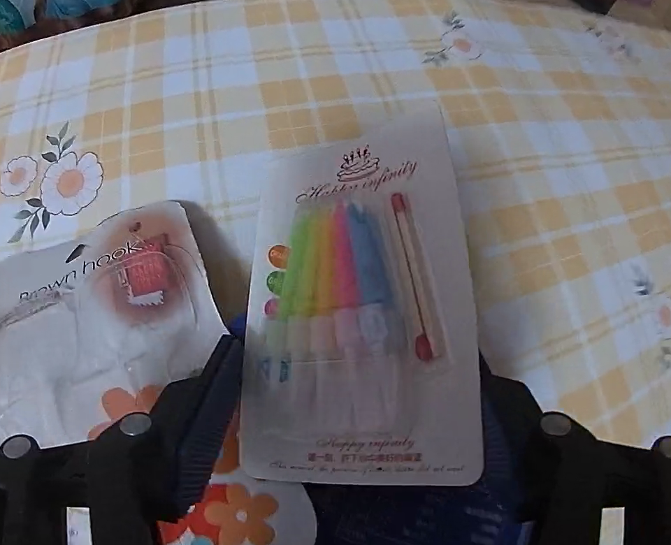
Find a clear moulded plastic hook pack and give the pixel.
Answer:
(95, 325)

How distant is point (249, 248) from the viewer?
0.19 m

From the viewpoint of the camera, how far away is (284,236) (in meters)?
0.14

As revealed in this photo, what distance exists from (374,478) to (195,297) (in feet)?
0.29

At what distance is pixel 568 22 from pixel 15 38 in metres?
0.48

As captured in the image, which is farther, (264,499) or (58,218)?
(58,218)

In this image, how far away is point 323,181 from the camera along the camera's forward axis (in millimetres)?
139

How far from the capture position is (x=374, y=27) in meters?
0.26

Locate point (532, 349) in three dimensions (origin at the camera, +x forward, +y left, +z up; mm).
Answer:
(192, -95, -39)

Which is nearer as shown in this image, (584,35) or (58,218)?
(58,218)

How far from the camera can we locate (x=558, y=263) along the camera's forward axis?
0.21 meters

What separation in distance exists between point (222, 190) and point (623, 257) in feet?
0.76

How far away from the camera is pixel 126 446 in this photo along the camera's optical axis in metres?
0.07

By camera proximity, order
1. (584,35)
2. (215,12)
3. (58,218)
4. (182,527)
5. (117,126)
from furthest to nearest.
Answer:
(584,35), (215,12), (117,126), (58,218), (182,527)

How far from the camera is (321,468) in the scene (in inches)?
4.04

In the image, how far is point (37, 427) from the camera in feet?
0.37

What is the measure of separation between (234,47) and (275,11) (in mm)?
47

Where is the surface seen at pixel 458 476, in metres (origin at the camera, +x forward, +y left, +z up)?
(0.090, -0.028, -0.048)
